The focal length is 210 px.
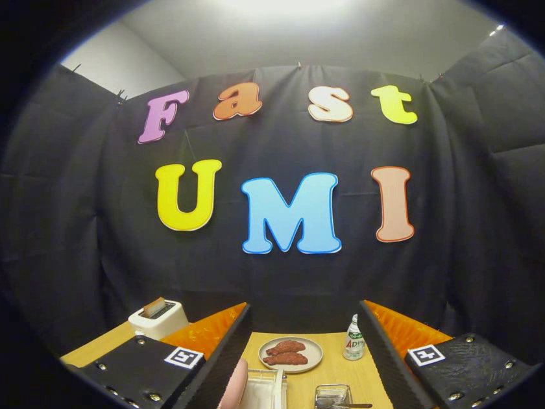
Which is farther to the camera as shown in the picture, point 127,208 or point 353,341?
point 127,208

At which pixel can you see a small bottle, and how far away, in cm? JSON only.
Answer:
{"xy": [354, 339], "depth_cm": 40.0}

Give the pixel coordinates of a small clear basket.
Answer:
[332,400]

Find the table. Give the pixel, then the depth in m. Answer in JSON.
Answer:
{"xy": [338, 367], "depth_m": 0.391}

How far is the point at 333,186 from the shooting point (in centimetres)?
67.3

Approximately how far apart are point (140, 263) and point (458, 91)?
1.60m

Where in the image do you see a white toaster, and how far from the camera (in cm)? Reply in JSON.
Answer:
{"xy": [158, 317], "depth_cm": 49.5}

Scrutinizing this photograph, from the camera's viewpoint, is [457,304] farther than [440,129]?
No

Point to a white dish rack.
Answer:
(256,404)

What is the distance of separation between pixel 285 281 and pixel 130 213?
0.74 m

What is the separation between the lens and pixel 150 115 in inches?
33.39

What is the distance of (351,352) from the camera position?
397 mm

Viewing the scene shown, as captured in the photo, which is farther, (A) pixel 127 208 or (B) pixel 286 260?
(A) pixel 127 208

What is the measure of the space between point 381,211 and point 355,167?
0.19m

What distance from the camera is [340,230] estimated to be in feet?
2.12

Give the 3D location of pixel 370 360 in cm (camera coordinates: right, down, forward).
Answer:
(25.5, 50.4, 39.2)

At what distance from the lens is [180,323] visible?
1.873 ft

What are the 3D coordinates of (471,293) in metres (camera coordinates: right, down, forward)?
(0.694, 0.351, 0.435)

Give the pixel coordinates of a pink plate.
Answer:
[236,386]

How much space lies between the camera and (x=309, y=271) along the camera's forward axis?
0.66 m

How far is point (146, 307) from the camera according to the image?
0.51 m

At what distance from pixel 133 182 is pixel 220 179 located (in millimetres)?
452

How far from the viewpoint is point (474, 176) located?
49.3 cm
